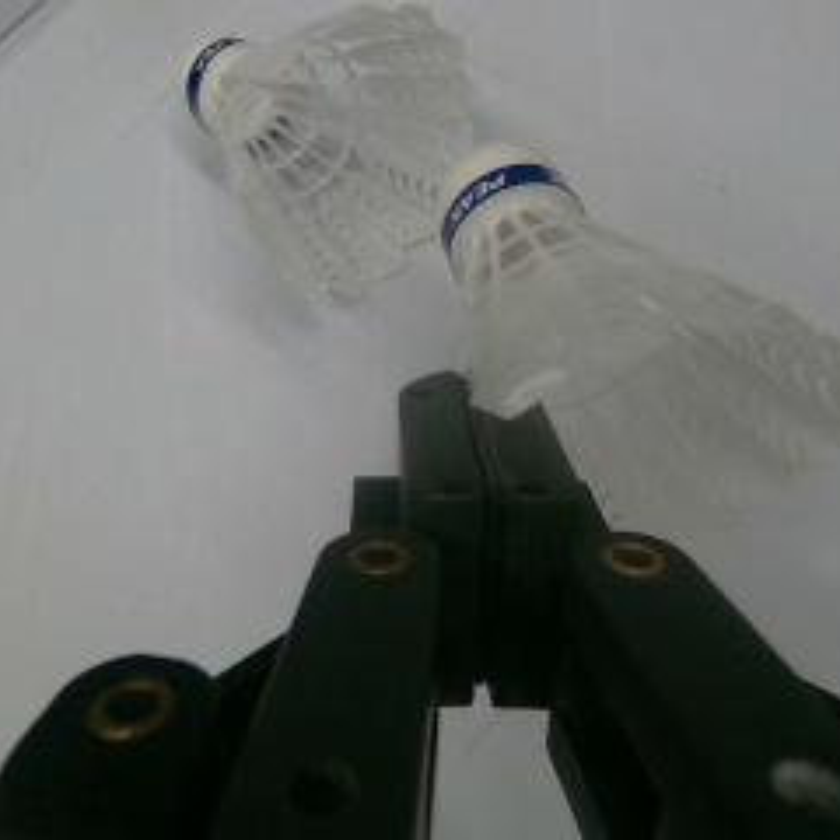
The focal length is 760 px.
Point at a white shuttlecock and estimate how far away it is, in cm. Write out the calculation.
Position in the image: (334, 106)
Edges: (231, 181), (470, 127)
Size in pixels = √((470 - 231)² + (181 - 127)²) = 245 px
Real size ≈ 6.4 cm
Distance from the camera = focal length × real size / size in pixels = 760 × 6.4 / 245 = 19.9 cm
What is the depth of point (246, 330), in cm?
19.0
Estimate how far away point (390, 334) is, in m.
0.183
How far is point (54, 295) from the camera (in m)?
0.205
